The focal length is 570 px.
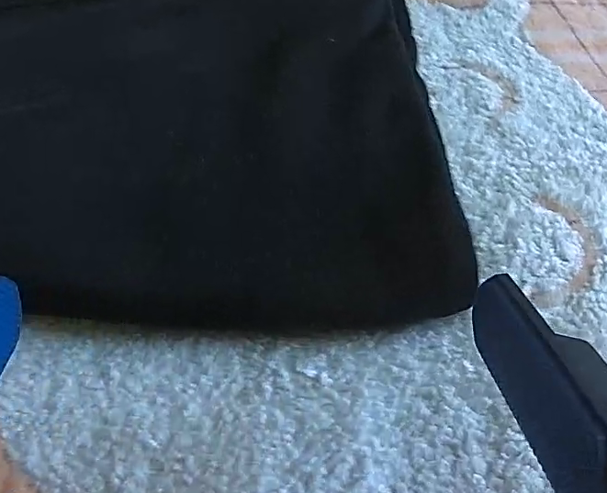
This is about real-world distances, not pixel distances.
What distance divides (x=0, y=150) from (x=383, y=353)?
0.169 m

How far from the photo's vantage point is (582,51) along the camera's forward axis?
0.243 metres

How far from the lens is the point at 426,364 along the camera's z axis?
15.8 centimetres

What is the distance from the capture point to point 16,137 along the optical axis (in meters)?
0.213

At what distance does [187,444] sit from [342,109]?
0.422ft

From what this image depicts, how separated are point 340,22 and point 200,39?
6.6 cm

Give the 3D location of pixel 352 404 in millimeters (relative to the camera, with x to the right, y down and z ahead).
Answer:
(14, 45, 154)

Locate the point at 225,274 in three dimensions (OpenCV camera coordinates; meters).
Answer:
(-0.024, 0.009, 0.172)

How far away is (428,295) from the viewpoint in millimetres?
159

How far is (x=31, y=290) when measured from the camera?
0.168m

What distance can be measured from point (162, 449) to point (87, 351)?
0.133 feet

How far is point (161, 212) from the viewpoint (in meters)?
0.190

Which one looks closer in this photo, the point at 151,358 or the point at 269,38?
the point at 151,358

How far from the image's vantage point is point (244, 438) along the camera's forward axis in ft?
0.494

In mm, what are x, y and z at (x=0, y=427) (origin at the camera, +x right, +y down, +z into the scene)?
(-90, 61, 151)

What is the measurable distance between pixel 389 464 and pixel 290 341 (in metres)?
0.047

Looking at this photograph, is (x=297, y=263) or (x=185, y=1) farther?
(x=185, y=1)

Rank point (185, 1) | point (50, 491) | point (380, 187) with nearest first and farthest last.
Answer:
point (50, 491)
point (380, 187)
point (185, 1)

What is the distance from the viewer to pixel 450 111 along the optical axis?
22.4cm

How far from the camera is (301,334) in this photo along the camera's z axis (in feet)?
0.548

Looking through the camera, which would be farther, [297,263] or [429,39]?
[429,39]

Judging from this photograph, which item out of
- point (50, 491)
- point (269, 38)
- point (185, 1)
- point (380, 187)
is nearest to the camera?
point (50, 491)

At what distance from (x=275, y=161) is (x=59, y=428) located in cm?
11.6
